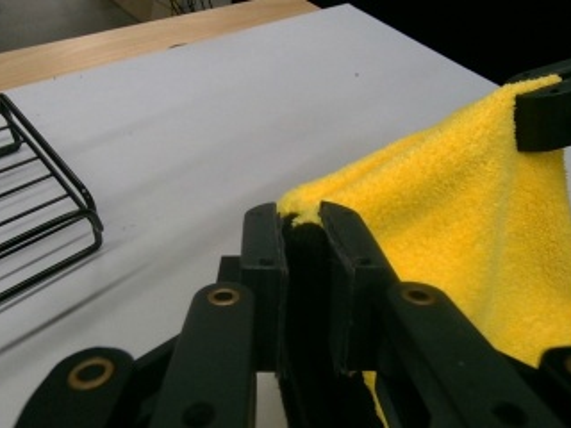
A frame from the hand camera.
From the look of it, the cloth near (x=459, y=232) is 0.13 metres from the camera.
Weighing the spot at (x=75, y=70) against the spot at (x=102, y=289) for camera distance, the nearer is the spot at (x=102, y=289).
Along the depth axis, the spot at (x=191, y=122) lies beyond the spot at (x=293, y=207) by 0.21 metres.
Of the spot at (x=316, y=189) and the spot at (x=90, y=40), the more remote from the camera is the spot at (x=90, y=40).
Measured point to point, the spot at (x=75, y=70) and the cloth near (x=459, y=232) are 0.36 metres apart.
Along the camera's viewing axis, the spot at (x=525, y=245) is 0.14 metres out.
Measured point to point, the spot at (x=525, y=245) and the spot at (x=293, y=207) are 0.10 metres apart.
